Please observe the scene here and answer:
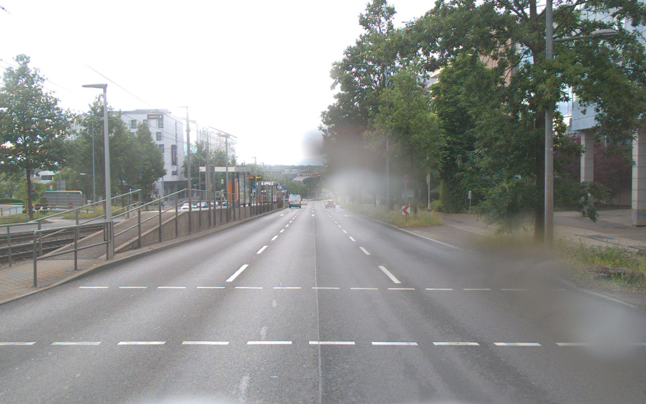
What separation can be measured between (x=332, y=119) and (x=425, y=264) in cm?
3129

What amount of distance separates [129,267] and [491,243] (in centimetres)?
1187

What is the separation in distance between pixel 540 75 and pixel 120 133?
66.5m

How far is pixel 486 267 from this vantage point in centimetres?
1398

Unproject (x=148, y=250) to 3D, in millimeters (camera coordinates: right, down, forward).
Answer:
(-4984, 1329, 16487)

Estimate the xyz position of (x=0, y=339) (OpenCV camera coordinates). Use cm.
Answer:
(-364, 148, 652)

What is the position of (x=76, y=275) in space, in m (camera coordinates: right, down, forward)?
(-4.88, 1.39, 11.47)

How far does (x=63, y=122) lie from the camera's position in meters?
54.4

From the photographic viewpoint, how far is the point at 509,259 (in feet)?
48.7

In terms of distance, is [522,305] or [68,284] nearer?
[522,305]

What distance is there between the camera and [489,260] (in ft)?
51.8

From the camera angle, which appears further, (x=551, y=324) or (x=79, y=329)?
(x=551, y=324)

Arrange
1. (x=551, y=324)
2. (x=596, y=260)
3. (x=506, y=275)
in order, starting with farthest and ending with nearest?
(x=596, y=260) > (x=506, y=275) > (x=551, y=324)

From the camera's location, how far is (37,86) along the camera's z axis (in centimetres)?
5140

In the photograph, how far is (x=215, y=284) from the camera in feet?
35.8

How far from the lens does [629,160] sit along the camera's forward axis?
1414 centimetres

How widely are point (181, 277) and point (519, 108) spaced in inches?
433

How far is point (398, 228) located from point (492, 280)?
21.4 metres

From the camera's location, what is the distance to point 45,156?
49.9 m

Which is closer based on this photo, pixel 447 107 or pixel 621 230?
pixel 621 230

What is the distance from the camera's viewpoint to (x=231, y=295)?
945cm

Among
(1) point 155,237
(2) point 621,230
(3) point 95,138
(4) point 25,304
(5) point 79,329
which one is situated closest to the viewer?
(5) point 79,329

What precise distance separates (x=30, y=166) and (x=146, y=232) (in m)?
40.3
